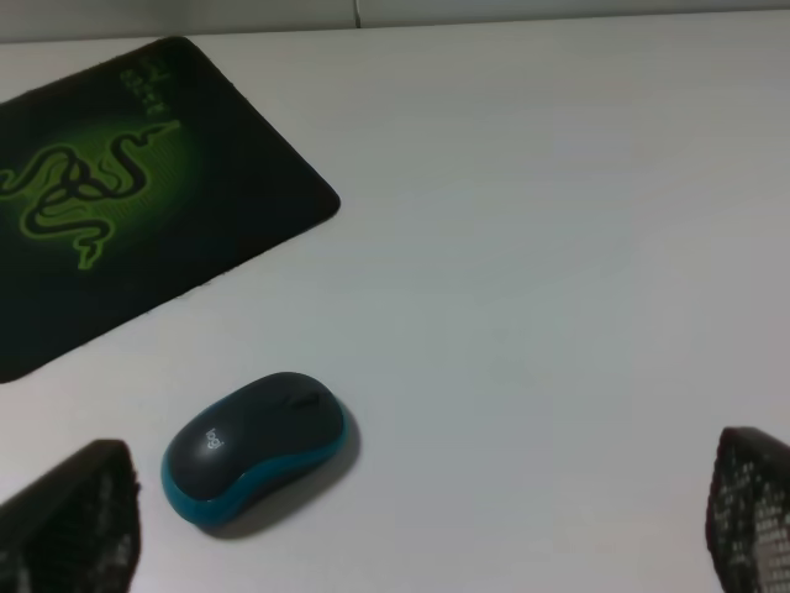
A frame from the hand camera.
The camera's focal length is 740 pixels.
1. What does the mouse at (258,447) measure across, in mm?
54 mm
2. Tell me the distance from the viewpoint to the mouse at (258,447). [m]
0.371 m
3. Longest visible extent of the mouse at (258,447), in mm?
98 mm
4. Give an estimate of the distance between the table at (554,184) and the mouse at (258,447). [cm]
27.8 cm
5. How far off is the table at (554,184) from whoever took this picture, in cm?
51.8 cm
